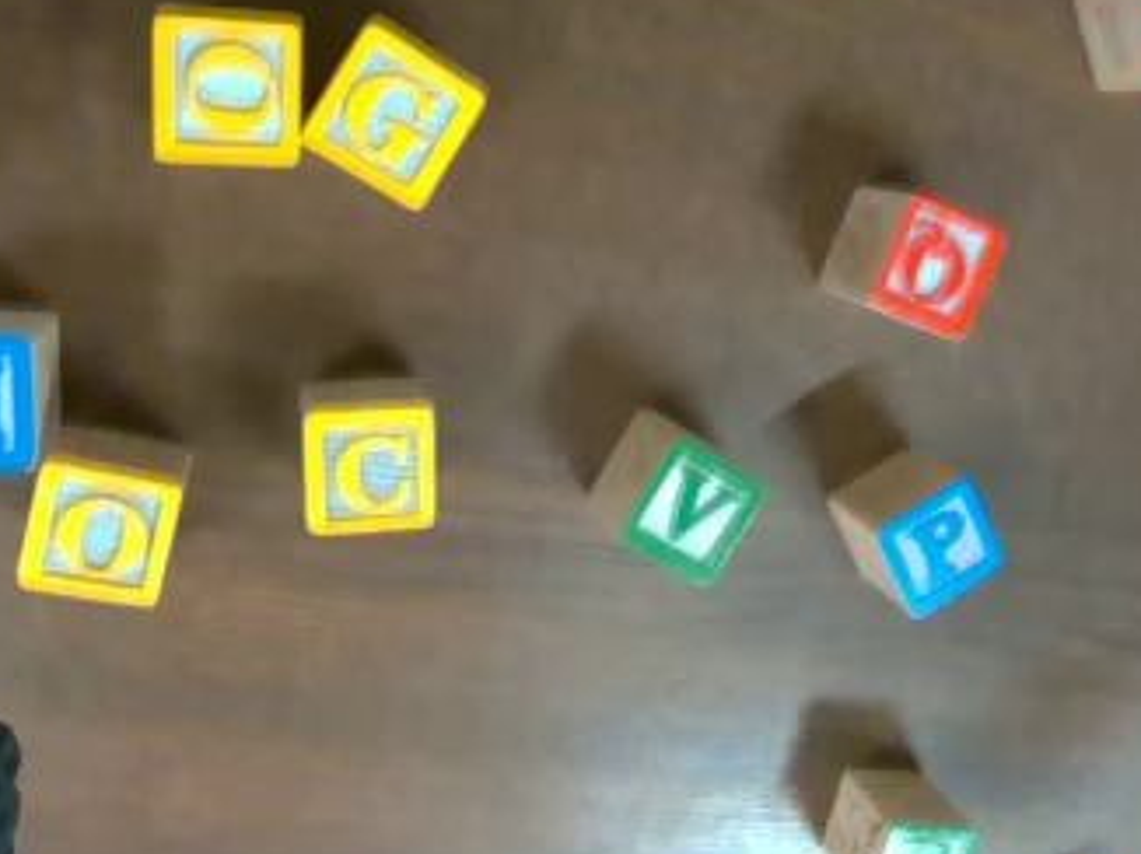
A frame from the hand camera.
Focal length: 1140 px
(1) If the yellow cube seen at (x=400, y=110) were packed so it is in the same image column as the green-bordered cube seen at (x=680, y=498), would that mean pushing it right?
Solution: Yes
(2) If objects are stored in an array ordered by image column, with index 0 at the left, which gets the last index: the yellow cube seen at (x=400, y=110) or the green-bordered cube seen at (x=680, y=498)?
Solution: The green-bordered cube
